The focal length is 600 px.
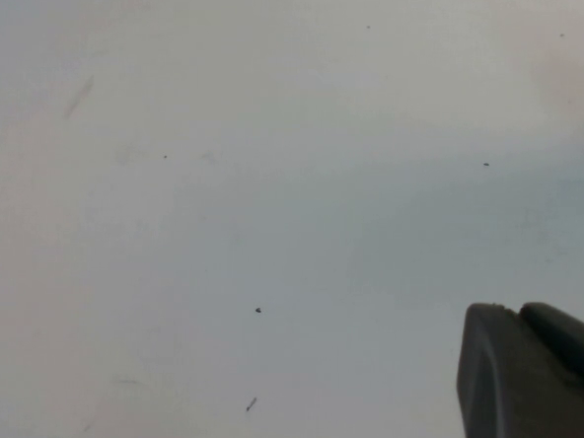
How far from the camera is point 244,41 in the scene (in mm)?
498

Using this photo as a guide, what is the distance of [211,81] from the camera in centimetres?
45.8

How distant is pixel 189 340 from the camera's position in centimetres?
28.3

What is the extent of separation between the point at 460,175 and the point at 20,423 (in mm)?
270

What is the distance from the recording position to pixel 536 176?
364mm

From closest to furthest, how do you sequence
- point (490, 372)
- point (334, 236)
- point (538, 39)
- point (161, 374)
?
point (490, 372) → point (161, 374) → point (334, 236) → point (538, 39)

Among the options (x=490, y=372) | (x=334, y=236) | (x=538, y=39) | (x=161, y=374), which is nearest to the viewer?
(x=490, y=372)

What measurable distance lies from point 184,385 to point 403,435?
0.315 ft

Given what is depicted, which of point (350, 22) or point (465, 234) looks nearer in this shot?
point (465, 234)

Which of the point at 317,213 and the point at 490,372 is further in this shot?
the point at 317,213

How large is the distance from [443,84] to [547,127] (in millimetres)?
81

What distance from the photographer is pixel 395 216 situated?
342 millimetres

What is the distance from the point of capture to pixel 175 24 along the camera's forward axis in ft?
1.72

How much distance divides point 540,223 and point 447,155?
7.4 cm

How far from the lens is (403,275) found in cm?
31.0

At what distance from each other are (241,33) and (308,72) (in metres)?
0.08

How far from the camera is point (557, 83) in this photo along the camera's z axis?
0.44 m

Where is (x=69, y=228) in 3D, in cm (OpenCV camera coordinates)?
(-12.9, 0.5, 34.8)

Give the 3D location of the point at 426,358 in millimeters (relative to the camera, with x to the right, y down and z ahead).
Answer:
(60, 63, 270)

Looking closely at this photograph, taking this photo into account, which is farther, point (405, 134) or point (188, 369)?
point (405, 134)

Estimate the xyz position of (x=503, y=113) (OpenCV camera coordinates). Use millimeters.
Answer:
(143, -71, 412)

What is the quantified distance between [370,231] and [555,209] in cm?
10.5

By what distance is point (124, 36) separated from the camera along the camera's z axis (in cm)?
51.1
